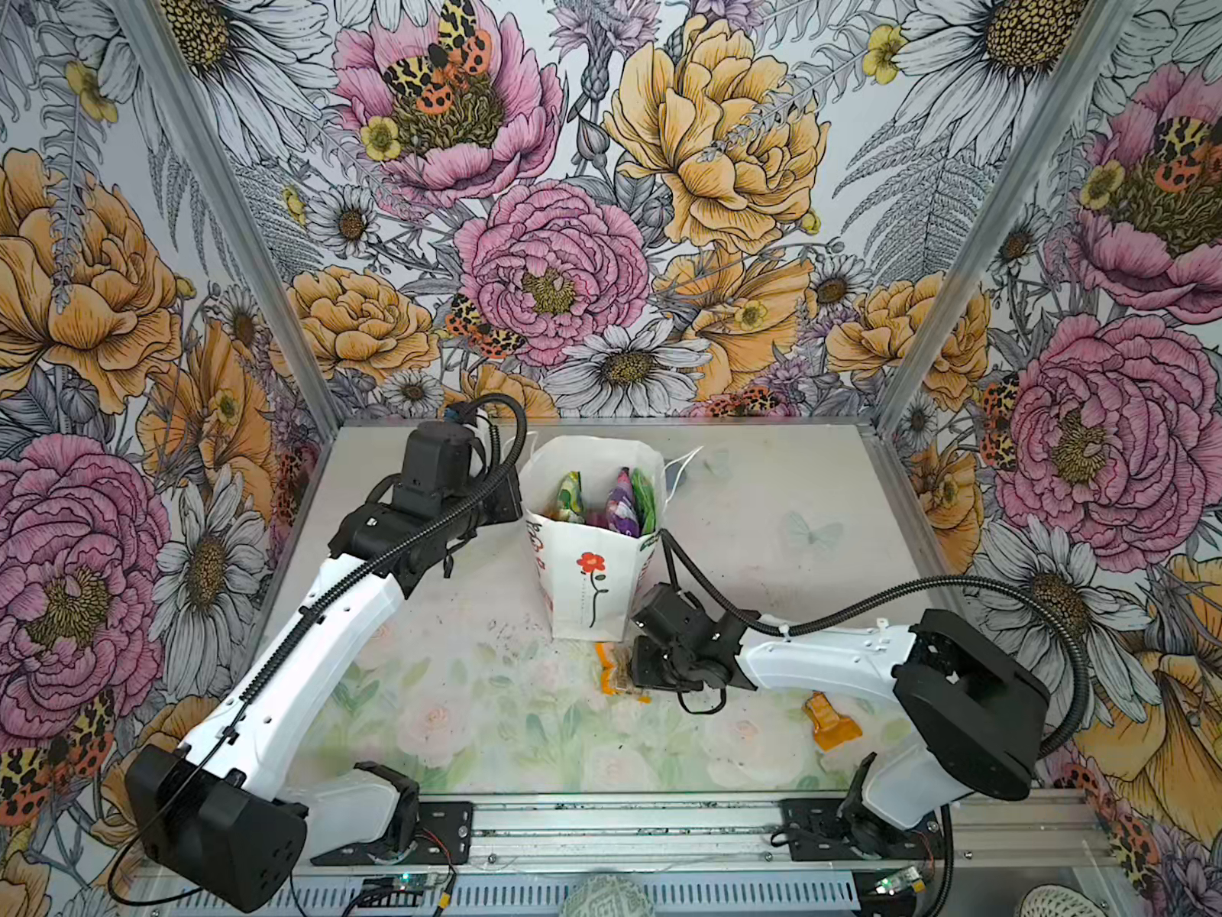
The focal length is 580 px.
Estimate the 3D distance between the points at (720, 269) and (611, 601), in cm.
59.8
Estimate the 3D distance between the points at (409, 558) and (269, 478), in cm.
65.7
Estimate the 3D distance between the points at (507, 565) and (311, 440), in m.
0.51
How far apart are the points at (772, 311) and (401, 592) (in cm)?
85.9
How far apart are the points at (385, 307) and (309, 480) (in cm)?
39.1
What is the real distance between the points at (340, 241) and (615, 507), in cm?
63.5
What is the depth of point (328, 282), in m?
1.01
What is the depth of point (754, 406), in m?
1.26
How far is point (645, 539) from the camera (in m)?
0.74
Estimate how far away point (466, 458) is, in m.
0.57
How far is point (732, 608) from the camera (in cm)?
61.8
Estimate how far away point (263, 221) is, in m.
0.93
